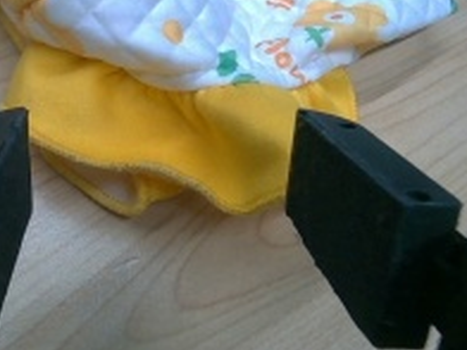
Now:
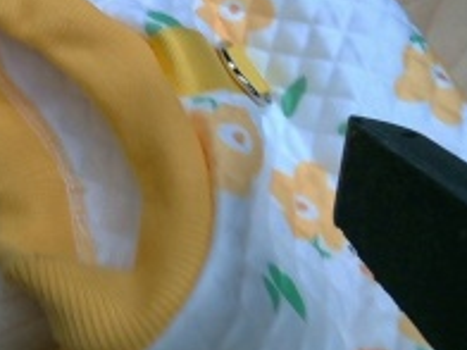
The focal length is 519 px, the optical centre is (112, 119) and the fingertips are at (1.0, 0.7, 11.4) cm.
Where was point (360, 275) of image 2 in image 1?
[266, 6]
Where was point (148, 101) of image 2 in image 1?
out of view
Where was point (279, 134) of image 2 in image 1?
out of view
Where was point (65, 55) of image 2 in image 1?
out of view
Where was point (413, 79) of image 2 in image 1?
out of view
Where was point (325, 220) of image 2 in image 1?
out of view
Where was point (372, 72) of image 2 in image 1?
out of view
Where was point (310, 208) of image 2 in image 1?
out of view
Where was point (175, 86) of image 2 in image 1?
out of view
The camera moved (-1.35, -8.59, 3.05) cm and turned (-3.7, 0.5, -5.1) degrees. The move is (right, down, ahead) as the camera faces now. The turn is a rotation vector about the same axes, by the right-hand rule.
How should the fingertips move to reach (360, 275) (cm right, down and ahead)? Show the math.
Same point in image 1: (266, 6)
Lens distortion: small
Without the rotation = (266, 6) rotated by (3.7, -0.5, 5.1) degrees = (274, -15)
Disparity in y = -15 − 275 = -290 px
Pixels from centre = -15 − 119 = -134 px
Depth = (focal length × move down − pixels from centre × move ahead) ÷ disparity = (519 × (-8.59) − (-134) × 3.05) ÷ (-290) = (-4458.21 − (-408.7)) ÷ (-290) = -4049.51 ÷ (-290) = 14.0 cm
Right of the camera = (x − centre x) × depth ÷ focal length = (360 − 112) × 14.0 ÷ 519 = 6.7 cm
Down from the camera = (y − centre y) × depth ÷ focal length = (275 − 119) × 14.0 ÷ 519 = 4.2 cm
From the fingertips = (right, down, depth) − fingertips = (6.7, 4.2, 14.0) − (1.0, 0.7, 11.4) = (5.7, 3.5, 2.6) cm
Between the fingers? no
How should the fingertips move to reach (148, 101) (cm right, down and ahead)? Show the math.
Same point in image 1: out of view, so can't triangulate
Depth by eye ≈ 12.3 cm
Right of the camera = (x − centre x) × depth ÷ focal length = (148 − 112) × 12.3 ÷ 519 = 0.9 cm
Down from the camera = (y − centre y) × depth ÷ focal length = (101 − 119) × 12.3 ÷ 519 = -0.4 cm
From the fingertips = (right, down, depth) − fingertips = (0.9, -0.4, 12.3) − (1.0, 0.7, 11.4) = (-0.1, -1.1, 0.9) cm
Between the fingers? maybe
